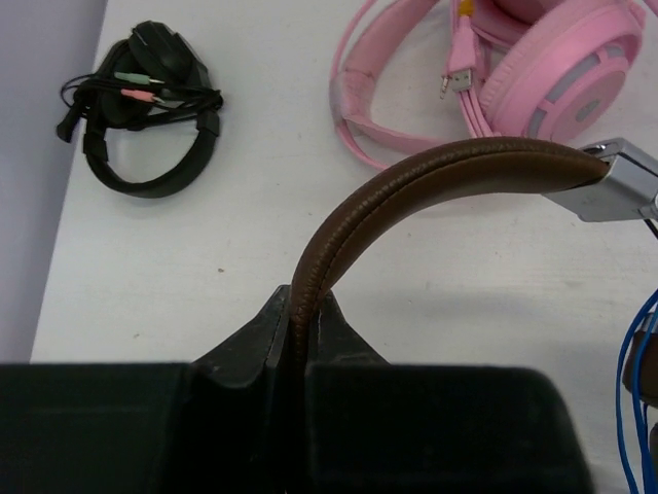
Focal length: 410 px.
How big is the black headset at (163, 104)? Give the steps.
Real size ≈ 16.5 cm
Opposite edges: (89, 165), (206, 69)
Size in the image = sqrt((206 - 89)^2 + (165 - 69)^2) = 151 px
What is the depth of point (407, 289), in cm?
33.0
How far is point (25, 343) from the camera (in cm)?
49.0
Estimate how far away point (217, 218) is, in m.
0.413
